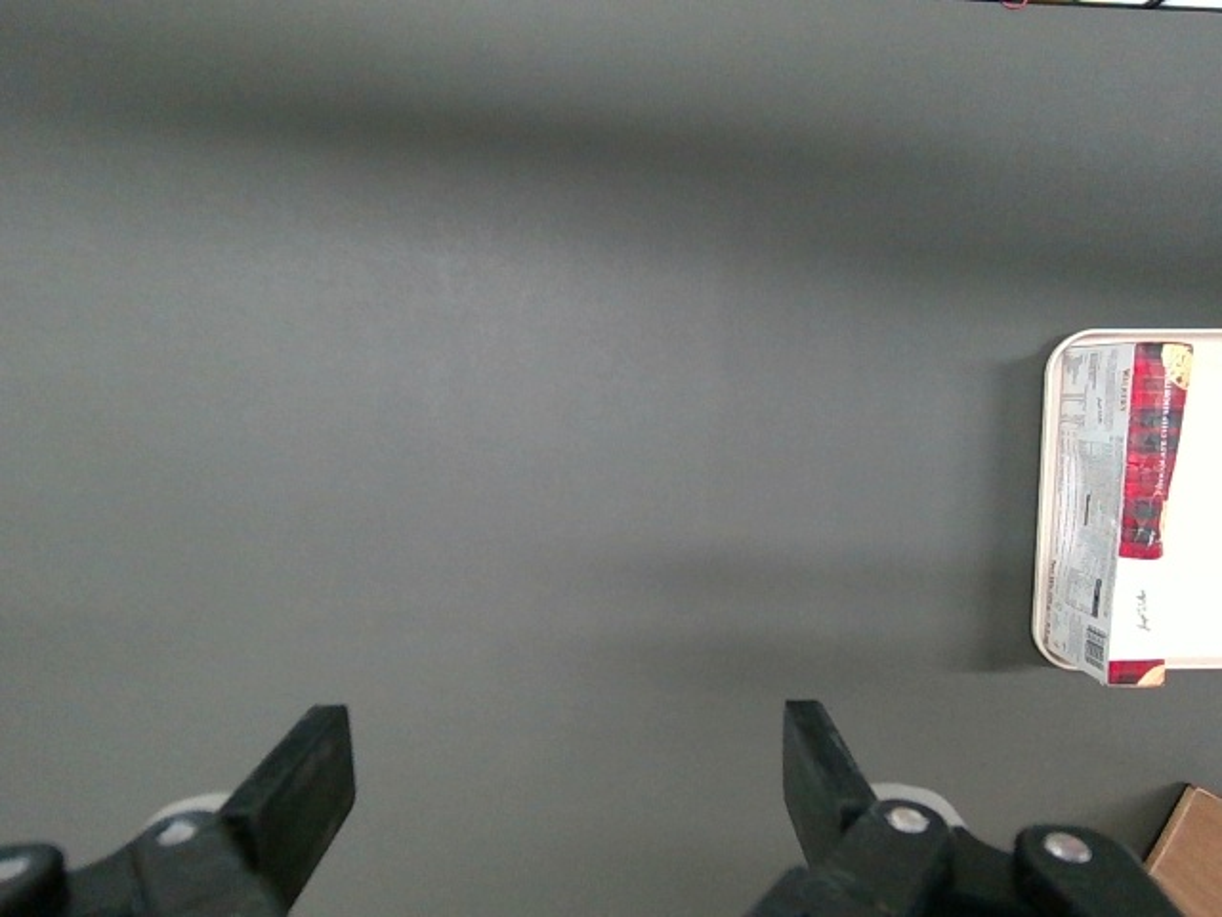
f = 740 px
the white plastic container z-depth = 51.0 cm.
